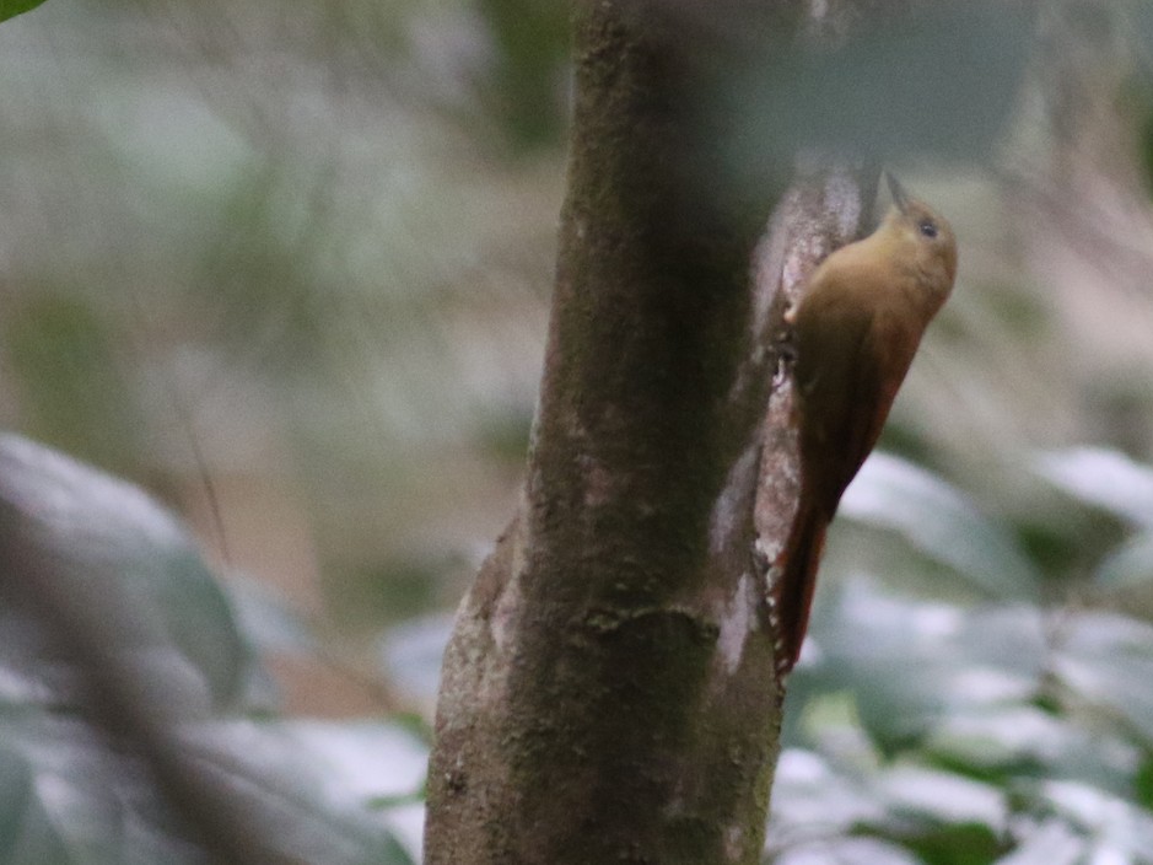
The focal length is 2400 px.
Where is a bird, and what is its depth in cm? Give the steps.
Pixel: (851, 377)
Opposite edges: (780, 673), (904, 191)
Size in pixels = √((904 − 780)² + (673 − 191)²) = 498 px
Actual size ≈ 14.5 cm
Depth = focal length × actual size / size in pixels = 2400 × 14.5 / 498 = 69.9 cm
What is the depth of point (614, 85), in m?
0.562
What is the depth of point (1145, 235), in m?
0.448
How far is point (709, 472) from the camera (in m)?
0.579
